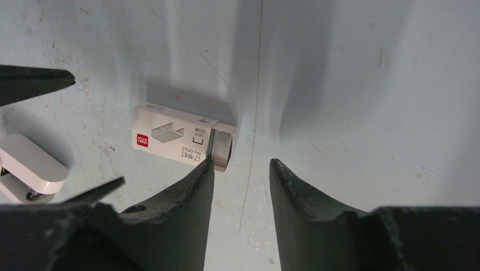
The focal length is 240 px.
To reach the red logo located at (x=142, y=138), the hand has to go left.
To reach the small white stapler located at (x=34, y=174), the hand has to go left.
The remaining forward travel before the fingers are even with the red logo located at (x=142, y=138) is 0.02 meters.
